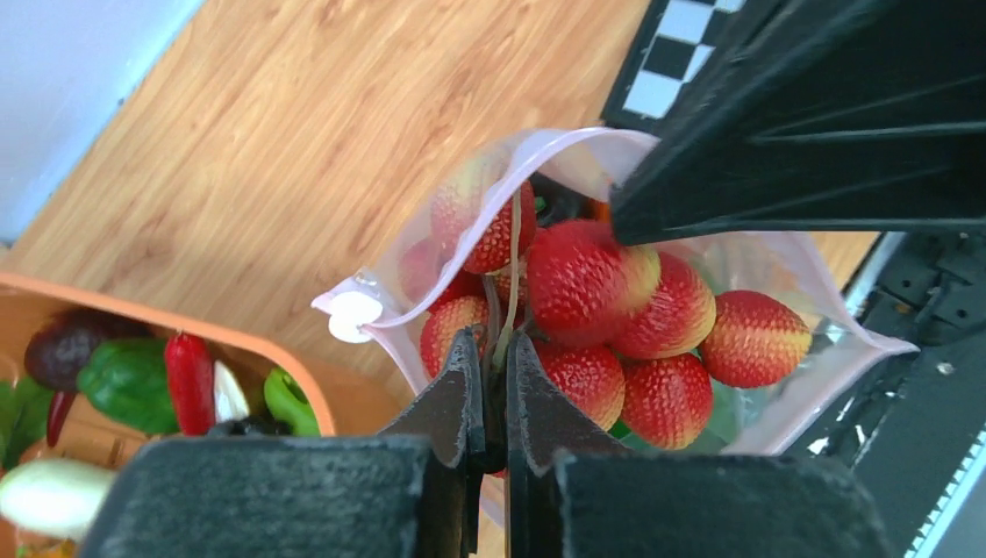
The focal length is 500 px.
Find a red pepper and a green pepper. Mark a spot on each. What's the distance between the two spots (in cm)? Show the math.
Red pepper: pixel (190, 363), depth ≈ 36.8 cm
Green pepper: pixel (121, 380), depth ≈ 37.4 cm
Difference in the image plane ≈ 5.8 cm
Depth difference = 37.4 - 36.8 = 0.6 cm
Straight-line distance = √(difference in the image plane² + depth difference²) = √(5.8² + 0.6²) = 5.8 cm
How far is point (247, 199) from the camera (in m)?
0.50
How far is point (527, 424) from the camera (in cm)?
8.1
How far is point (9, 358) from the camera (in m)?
0.43
